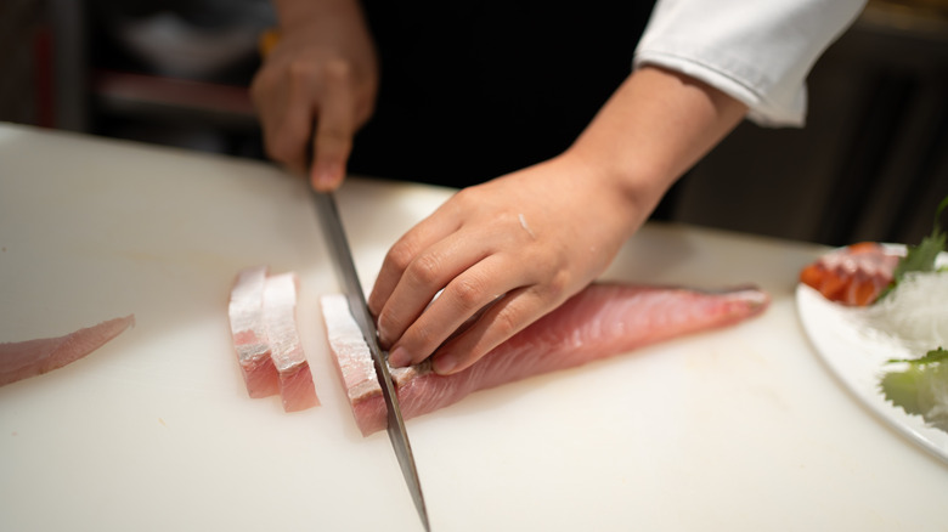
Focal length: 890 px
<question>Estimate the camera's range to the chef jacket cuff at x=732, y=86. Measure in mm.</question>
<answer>~460 millimetres.</answer>
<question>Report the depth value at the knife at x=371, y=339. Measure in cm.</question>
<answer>~43.2 centimetres.</answer>
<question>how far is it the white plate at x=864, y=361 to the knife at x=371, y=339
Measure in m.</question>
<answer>~0.270 metres.</answer>
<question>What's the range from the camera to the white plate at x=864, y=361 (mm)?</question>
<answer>~489 millimetres.</answer>
